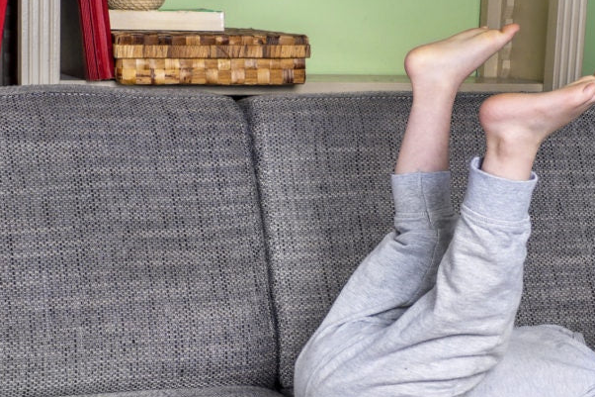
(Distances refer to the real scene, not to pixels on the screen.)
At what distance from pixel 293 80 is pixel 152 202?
575 millimetres

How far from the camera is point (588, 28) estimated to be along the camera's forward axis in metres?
2.68

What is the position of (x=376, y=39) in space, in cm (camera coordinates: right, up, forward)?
(16, 33, 254)

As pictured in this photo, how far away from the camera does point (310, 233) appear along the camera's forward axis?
1672 mm

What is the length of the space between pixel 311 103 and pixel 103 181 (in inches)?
12.9

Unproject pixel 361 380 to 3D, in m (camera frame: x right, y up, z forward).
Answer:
(0.07, -0.20, 1.30)

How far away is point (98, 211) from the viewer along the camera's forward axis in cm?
160

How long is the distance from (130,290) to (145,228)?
0.09 metres

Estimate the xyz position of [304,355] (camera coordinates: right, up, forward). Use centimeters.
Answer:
(1, -19, 141)

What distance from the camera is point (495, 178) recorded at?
1.22 meters

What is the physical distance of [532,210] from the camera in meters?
1.75

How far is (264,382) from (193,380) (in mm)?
106

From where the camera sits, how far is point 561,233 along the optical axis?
176 cm

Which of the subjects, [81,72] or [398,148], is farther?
[81,72]

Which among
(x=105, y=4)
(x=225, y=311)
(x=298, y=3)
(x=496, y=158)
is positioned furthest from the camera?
(x=298, y=3)

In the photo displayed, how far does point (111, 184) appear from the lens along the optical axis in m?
1.62

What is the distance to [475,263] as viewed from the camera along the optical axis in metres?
1.23

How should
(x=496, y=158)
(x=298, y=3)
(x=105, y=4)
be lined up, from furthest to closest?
(x=298, y=3), (x=105, y=4), (x=496, y=158)

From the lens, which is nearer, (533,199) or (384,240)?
(384,240)

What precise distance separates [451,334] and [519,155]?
20 cm

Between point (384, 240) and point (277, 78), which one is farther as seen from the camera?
point (277, 78)

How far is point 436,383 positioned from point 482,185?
0.22 m

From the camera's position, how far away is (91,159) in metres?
1.62
